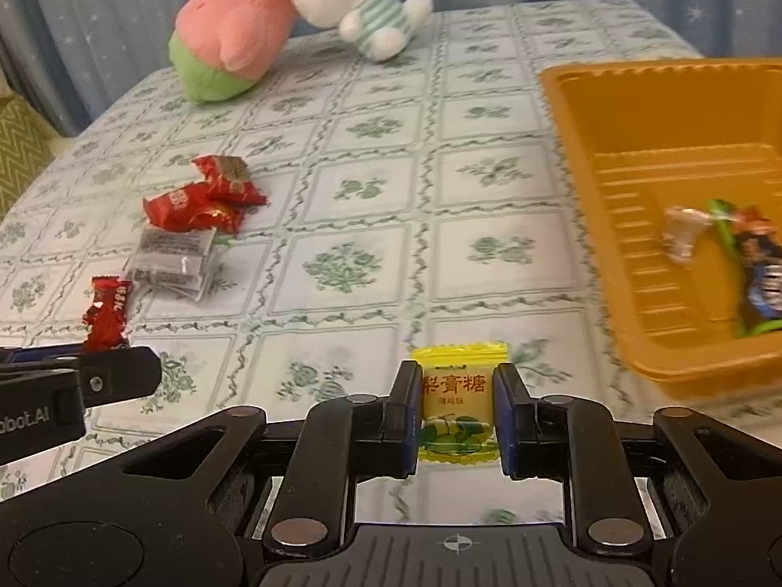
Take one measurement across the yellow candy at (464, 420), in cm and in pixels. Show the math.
True size ≈ 3.1 cm
Edges: (460, 344), (467, 464)
Apparent size = √((467 − 460)² + (464 − 344)²) = 120 px
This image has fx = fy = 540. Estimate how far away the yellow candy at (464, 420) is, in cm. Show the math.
Distance = focal length × true size / apparent size = 540 × 3.1 / 120 = 13.9 cm
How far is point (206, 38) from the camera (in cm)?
53.5
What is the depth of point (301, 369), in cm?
28.3
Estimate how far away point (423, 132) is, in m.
0.459
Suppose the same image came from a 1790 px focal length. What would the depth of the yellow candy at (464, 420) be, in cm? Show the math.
Distance = focal length × true size / apparent size = 1790 × 3.1 / 120 = 46.2 cm
